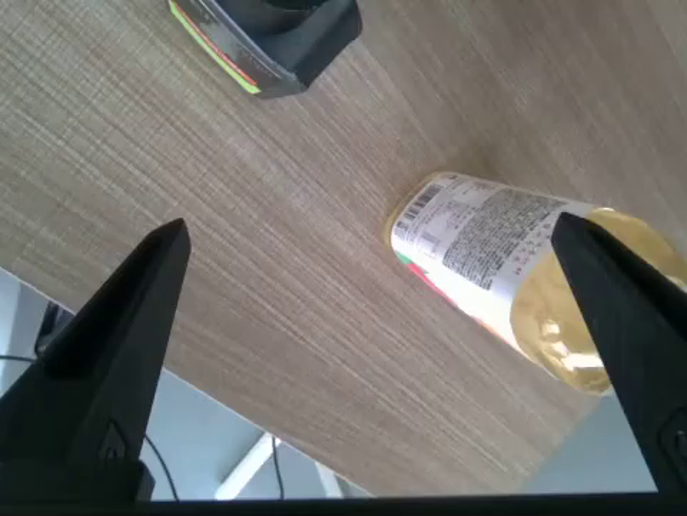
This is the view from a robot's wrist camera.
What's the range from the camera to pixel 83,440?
Approx. 6.6 centimetres.
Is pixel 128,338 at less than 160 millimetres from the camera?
Yep.
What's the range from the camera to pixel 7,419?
Approx. 6.5 centimetres.
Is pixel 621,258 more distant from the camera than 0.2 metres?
Nope.
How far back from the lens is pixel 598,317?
Approx. 10.9 centimetres.
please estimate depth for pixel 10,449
Approx. 6.1 centimetres.
